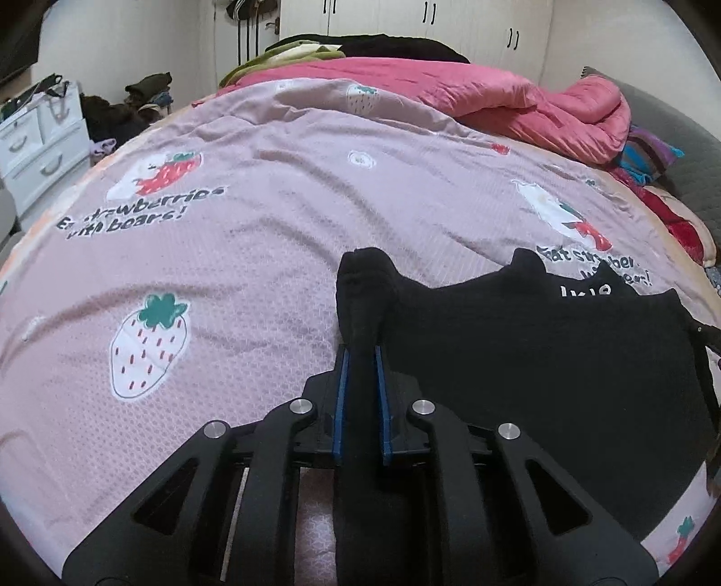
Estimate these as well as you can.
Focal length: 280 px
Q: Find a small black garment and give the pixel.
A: (x=540, y=360)
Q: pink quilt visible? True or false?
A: True.
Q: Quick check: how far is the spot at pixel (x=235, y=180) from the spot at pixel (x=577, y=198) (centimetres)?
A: It's about 54.2 centimetres.
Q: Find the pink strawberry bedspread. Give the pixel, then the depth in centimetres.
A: (x=225, y=270), 17.2 centimetres
